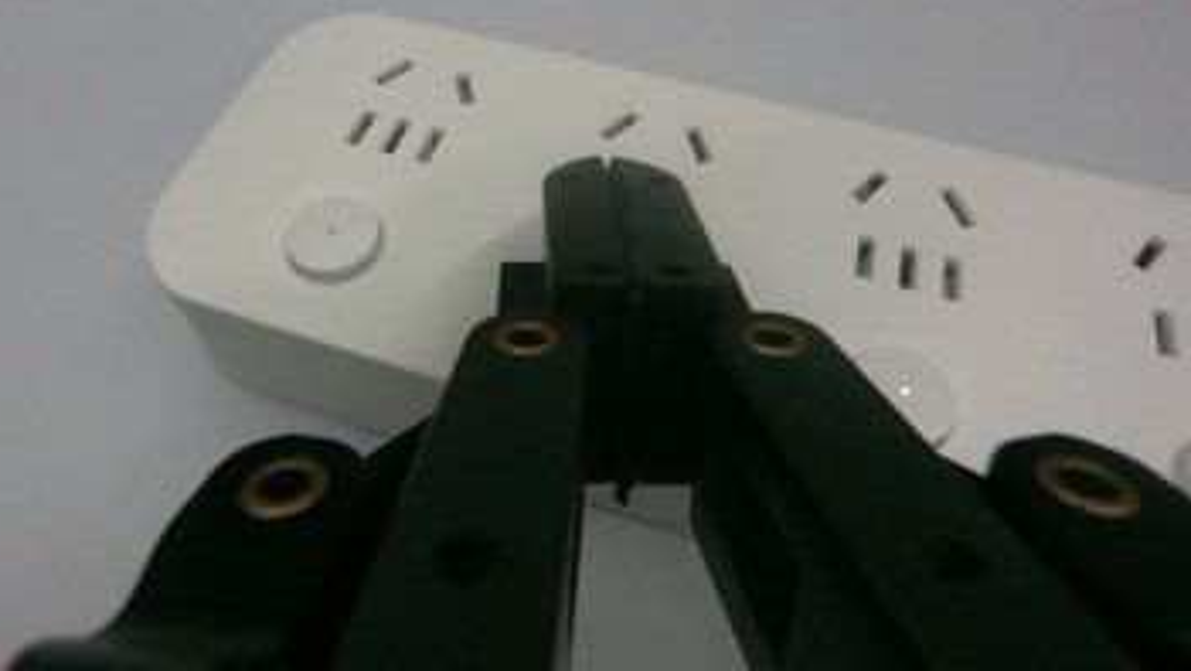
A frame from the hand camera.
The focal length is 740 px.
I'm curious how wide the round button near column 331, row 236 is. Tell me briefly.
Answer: Around 1.4 cm across.
